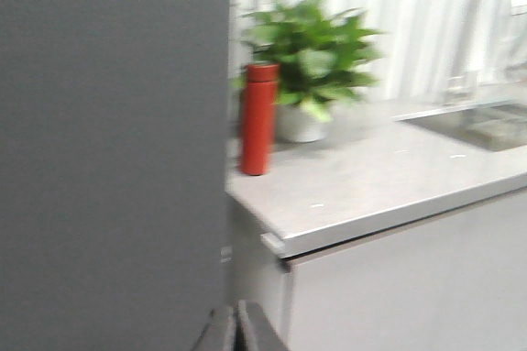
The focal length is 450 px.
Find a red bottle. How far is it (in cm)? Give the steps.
Position in the image: (258, 116)
Endpoints: (253, 175), (261, 64)
Size in the image = sqrt((261 - 253)^2 + (175 - 64)^2) = 111 px
Real size ≈ 23.8 cm
Distance from the camera = focal length * real size / size in the image = 450 * 23.8 / 111 = 96.5 cm
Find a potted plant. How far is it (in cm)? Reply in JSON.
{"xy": [307, 55], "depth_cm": 96.9}
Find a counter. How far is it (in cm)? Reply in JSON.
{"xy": [380, 182], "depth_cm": 96.6}
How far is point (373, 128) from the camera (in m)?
1.32
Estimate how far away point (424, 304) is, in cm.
107.2
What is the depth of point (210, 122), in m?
0.51
